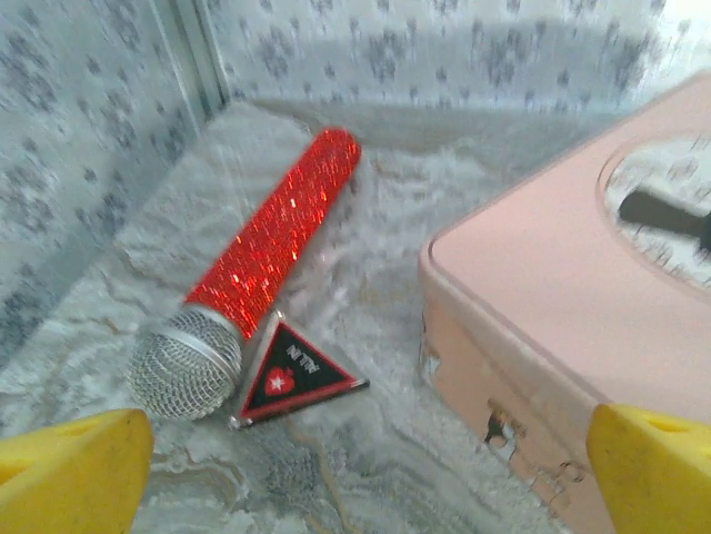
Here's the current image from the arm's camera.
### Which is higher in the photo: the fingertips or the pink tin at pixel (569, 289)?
In the photo, the pink tin at pixel (569, 289) appears higher than the fingertips.

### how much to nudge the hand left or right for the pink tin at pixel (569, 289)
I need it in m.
0.070 m right, more or less.

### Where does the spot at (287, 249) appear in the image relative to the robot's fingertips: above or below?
In the image, the spot at (287, 249) is above the robot's fingertips.

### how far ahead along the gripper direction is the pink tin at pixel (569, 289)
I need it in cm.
6.5 cm from the fingertips.

